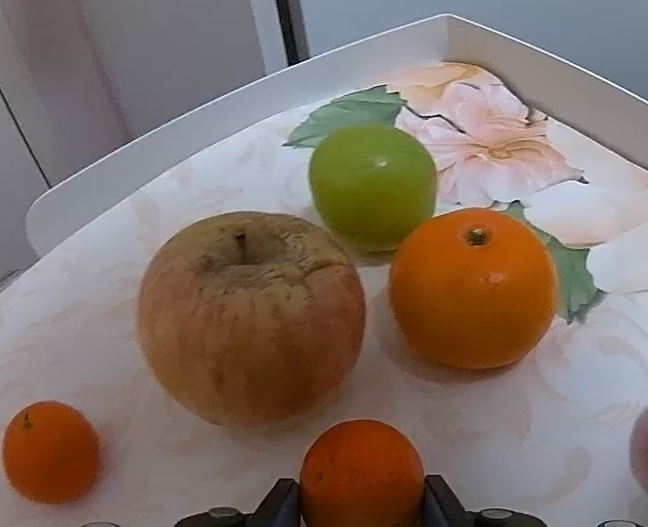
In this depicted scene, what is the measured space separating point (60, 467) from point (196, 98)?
17.98 inches

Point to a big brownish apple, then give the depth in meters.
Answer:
(251,317), 0.146 meters

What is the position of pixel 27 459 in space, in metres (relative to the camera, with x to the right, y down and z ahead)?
(-0.101, 0.061, 0.163)

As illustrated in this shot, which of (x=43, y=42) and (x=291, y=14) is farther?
(x=43, y=42)

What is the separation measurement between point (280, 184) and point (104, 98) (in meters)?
0.958

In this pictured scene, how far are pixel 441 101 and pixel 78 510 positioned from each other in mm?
270

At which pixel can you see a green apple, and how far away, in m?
[372, 184], 0.211 m

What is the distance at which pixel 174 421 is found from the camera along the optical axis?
19.4 centimetres

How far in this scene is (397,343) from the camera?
0.203 meters

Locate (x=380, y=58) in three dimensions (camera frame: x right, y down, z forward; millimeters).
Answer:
(31, -122, 317)

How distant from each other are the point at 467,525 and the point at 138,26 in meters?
0.664

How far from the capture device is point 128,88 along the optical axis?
2.840 ft

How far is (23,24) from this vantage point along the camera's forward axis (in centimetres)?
88.2

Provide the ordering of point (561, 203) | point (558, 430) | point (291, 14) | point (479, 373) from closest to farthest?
1. point (558, 430)
2. point (479, 373)
3. point (561, 203)
4. point (291, 14)

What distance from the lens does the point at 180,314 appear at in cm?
15.0

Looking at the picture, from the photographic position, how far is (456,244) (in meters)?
0.176

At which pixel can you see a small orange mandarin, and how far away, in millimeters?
(363, 488), 132 millimeters

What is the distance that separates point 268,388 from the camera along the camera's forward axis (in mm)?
150

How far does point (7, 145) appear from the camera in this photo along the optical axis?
0.992 metres

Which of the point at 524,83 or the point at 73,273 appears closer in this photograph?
the point at 73,273
